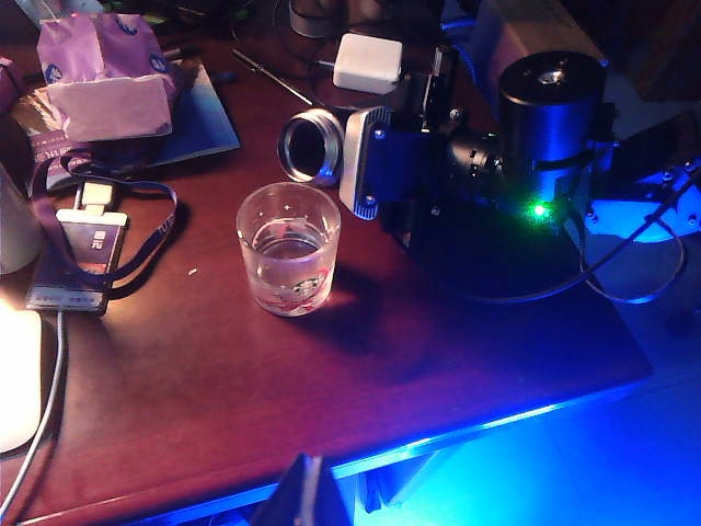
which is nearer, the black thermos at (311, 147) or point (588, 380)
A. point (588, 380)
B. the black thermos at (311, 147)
B.
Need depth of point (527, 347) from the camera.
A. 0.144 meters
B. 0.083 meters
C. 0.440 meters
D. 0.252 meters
C.
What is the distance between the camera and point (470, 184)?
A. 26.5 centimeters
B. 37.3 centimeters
B.
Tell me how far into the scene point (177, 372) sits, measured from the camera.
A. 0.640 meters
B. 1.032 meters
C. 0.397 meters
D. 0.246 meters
C.
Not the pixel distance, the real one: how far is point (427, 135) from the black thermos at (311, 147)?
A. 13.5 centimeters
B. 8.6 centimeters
B.
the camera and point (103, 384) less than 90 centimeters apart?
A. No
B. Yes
B.
